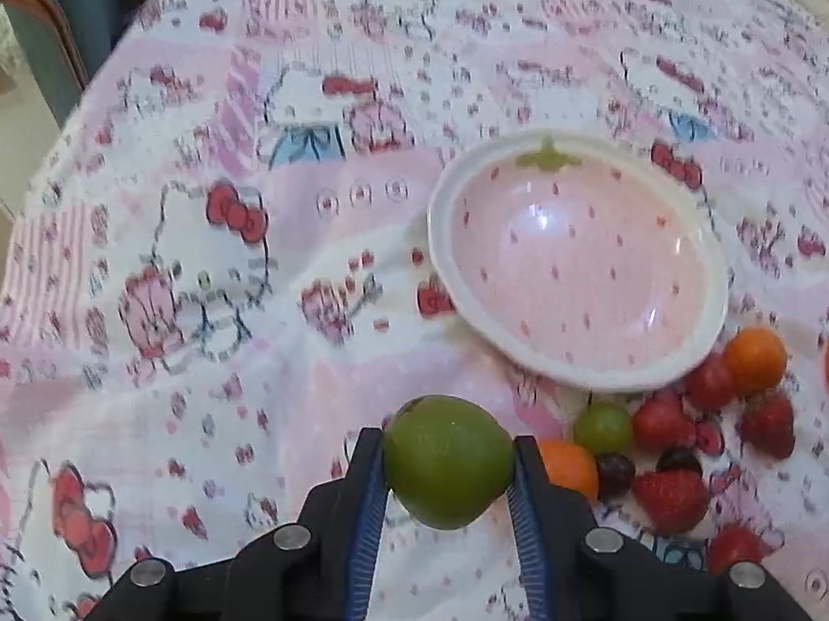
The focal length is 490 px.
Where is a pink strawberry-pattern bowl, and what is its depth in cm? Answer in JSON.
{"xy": [571, 254], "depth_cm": 31.1}
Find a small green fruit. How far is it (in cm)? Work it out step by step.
Location: (449, 453)
Opposite edges: (399, 412), (490, 504)
Apparent span = √((490 − 399)² + (504 − 412)²) = 129 px
Real span ≈ 2.9 cm
Distance = focal length × real span ÷ apparent span = 490 × 2.9 ÷ 129 = 11.0 cm
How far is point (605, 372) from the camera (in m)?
0.26
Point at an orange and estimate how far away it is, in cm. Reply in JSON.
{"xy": [755, 357], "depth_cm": 24.7}
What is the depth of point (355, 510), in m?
0.09
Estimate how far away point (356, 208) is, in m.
0.30
